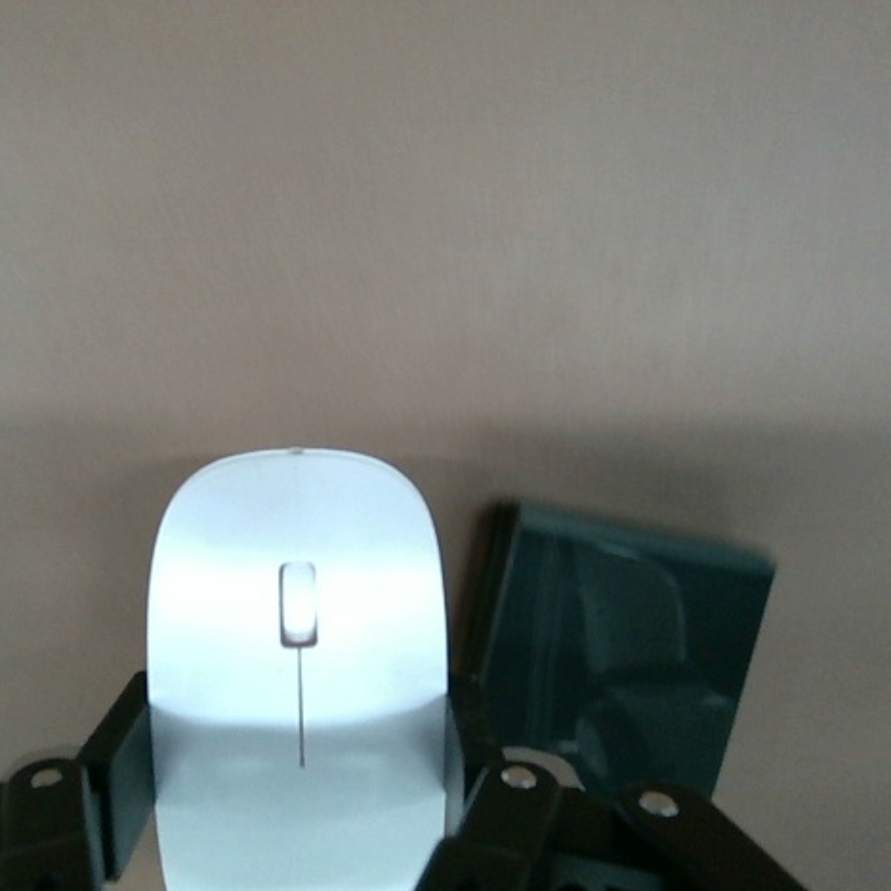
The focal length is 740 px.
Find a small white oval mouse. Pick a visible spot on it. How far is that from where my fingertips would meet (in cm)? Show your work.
Where the fingertips would meet: pixel (305, 745), depth ≈ 16.4 cm
Small white oval mouse: pixel (296, 621), depth ≈ 13.6 cm
Ahead = object depth - fingertip depth = 13.6 - 16.4 = -2.8 cm
Right of the fingertips ≈ 0.0 cm
Down from the fingertips ≈ -3.4 cm
Distance = √(ahead² + right² + down²) = √((-2.8)² + 0.0² + (-3.4)²) = 4.4 cm
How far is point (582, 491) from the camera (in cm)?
19.1
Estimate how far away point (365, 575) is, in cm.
13.8
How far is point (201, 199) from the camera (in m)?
0.174
